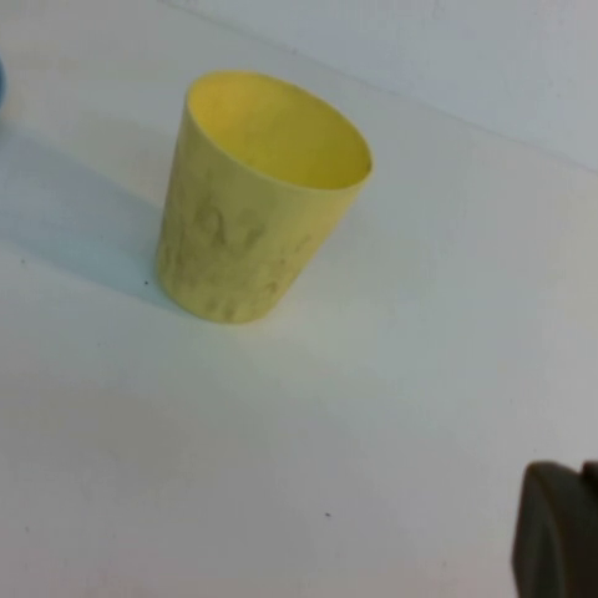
> Before I do anything, I need to know how wide the cup is. A rough figure will do.
About 69 millimetres.
> how long the cup in real life
A rough figure will do.
About 104 millimetres.
